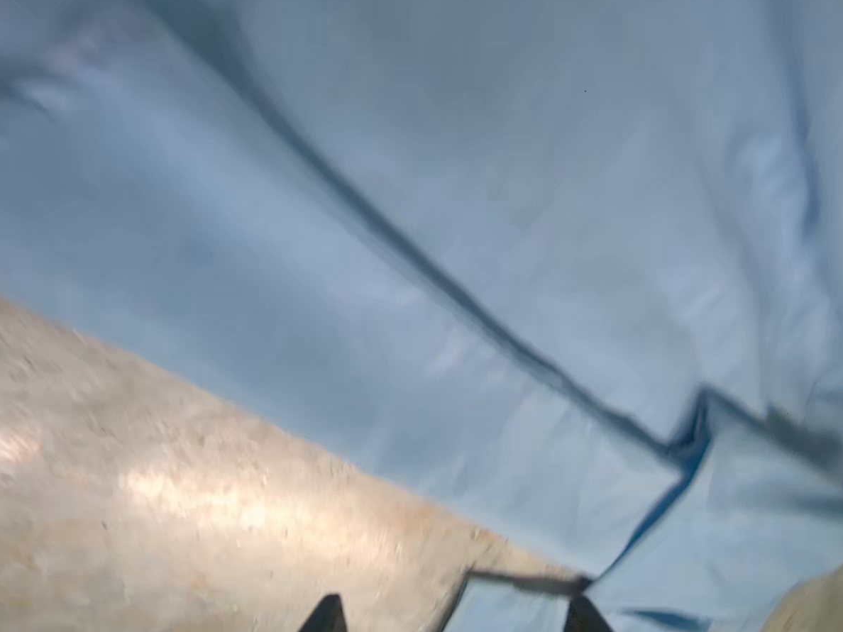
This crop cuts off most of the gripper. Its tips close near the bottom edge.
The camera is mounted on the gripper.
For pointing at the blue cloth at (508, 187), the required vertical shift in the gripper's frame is up.
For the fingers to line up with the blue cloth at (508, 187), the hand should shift 3 centimeters to the right.
